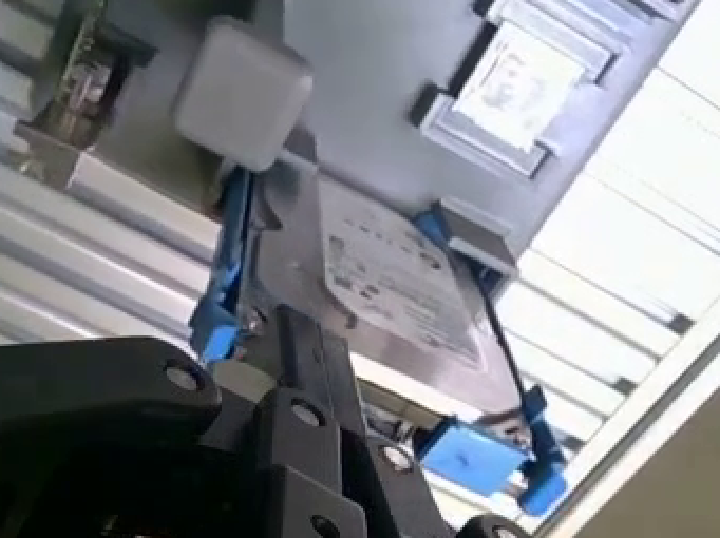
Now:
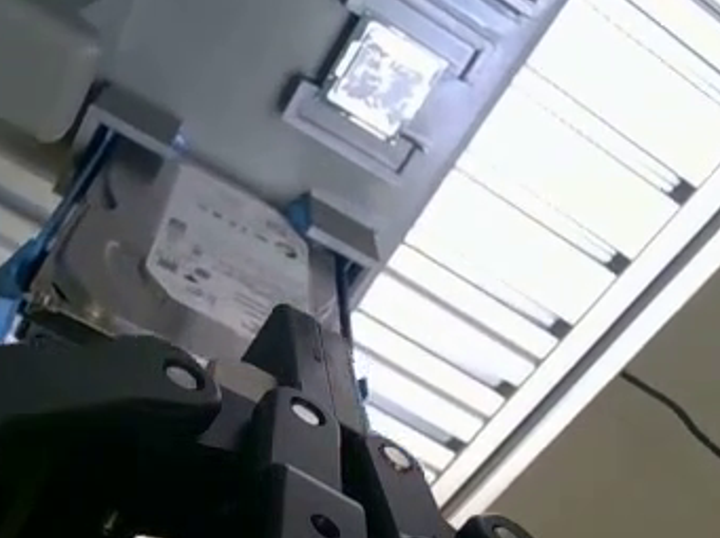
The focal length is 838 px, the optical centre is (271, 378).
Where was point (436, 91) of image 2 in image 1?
[570, 97]
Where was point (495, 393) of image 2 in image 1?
[613, 391]
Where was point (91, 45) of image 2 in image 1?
[305, 75]
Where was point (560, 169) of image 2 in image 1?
[686, 167]
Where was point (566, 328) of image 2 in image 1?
[687, 323]
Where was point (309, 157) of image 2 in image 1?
[442, 167]
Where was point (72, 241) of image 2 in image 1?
[259, 264]
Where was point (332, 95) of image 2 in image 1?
[468, 106]
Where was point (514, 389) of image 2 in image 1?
[633, 386]
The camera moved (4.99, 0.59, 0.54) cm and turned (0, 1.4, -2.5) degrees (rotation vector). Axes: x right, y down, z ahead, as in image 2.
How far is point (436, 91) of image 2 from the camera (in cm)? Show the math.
Match in image 1: (570, 97)
Lens distortion: small
With the camera's turn undone = (570, 97) rotated by (0, -1.4, 2.5) degrees = (559, 112)
Disparity in x = 559 − 436 = 123 px
Pixels from centre = 559 − 271 = 288 px
Depth = (focal length × move right − pixels from centre × move ahead) ÷ disparity = (838 × 4.99 − 288 × 0.54) ÷ 123 = (4181.62 − 155.52) ÷ 123 = 4026.1 ÷ 123 = 32.7 cm
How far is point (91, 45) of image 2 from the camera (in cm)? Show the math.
Match in image 1: (305, 75)
Lens distortion: small
With the camera's turn undone = (305, 75) rotated by (0, -1.4, 2.5) degrees = (298, 77)
Disparity in x = 298 − 91 = 207 px
Pixels from centre = 298 − 271 = 27 px
Depth = (focal length × move right − pixels from centre × move ahead) ÷ disparity = (838 × 4.99 − 27 × 0.54) ÷ 207 = (4181.62 − 14.58) ÷ 207 = 4167.04 ÷ 207 = 20.1 cm
